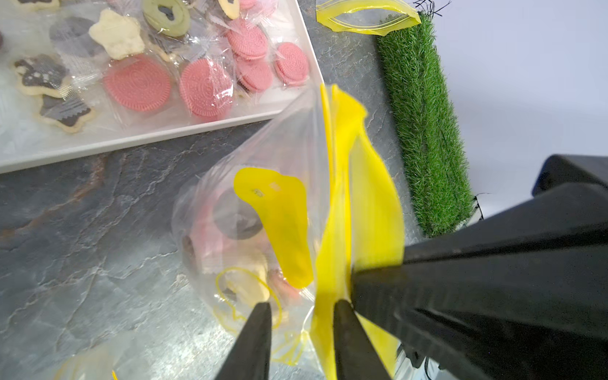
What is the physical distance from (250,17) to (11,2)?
16.5 cm

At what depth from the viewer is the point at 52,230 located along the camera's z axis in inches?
6.10

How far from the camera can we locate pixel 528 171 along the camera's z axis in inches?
20.81

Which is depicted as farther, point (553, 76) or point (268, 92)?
point (553, 76)

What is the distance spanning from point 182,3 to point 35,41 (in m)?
0.092

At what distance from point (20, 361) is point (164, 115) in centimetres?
16.4

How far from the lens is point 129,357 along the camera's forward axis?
0.566ft

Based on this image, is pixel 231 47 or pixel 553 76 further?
pixel 553 76

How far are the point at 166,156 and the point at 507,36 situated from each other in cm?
63.3

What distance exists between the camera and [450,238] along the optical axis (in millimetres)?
74

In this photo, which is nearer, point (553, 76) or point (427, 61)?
point (427, 61)

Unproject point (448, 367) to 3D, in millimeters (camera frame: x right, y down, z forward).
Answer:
(43, 50, 78)

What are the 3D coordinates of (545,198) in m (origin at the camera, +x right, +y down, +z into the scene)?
(0.068, 0.002, 0.071)

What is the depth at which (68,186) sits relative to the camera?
0.162 m

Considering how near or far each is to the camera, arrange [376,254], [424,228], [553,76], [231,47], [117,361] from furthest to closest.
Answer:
[553,76] > [424,228] > [231,47] > [117,361] > [376,254]

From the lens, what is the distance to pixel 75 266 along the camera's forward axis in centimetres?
16.0

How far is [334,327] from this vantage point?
0.082 metres

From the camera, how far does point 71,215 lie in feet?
0.530

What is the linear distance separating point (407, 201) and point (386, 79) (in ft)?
0.656

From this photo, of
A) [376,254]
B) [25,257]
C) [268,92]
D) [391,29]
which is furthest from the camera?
[391,29]

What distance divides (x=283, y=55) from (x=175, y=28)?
0.126 meters

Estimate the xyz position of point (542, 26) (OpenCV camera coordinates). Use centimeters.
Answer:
(43.0, -27.8, 44.1)

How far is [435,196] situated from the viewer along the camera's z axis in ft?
1.333
